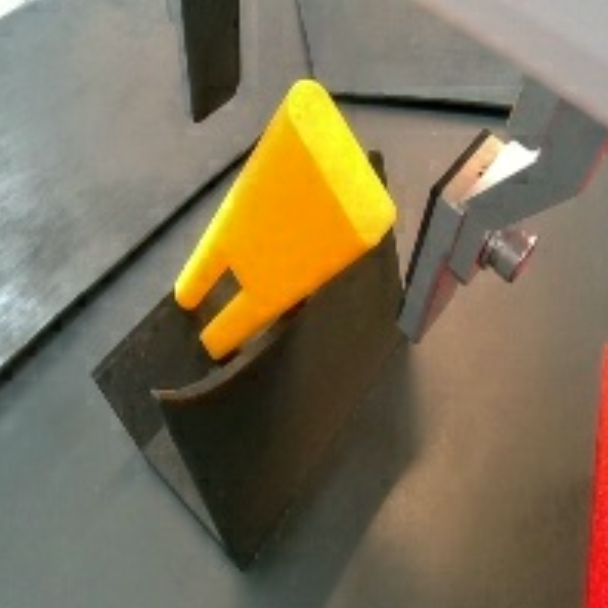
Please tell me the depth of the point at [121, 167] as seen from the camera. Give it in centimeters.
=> Roughly 38.5 cm.
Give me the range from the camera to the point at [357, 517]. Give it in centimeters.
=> Roughly 19.3 cm.
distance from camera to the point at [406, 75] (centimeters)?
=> Roughly 39.9 cm.
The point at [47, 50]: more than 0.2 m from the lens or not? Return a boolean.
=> True
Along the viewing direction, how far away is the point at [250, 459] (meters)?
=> Roughly 0.181 m.
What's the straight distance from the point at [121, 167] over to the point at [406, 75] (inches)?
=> Roughly 9.6 in.
